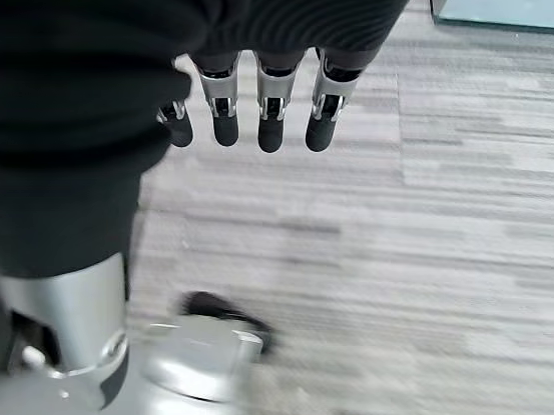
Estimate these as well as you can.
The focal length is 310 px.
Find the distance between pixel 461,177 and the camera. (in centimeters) 68.8
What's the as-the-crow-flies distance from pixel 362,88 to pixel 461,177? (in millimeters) 294
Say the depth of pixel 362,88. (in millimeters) 777
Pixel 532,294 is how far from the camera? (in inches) 23.6
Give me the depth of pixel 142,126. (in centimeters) 6.4
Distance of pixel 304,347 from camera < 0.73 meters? yes
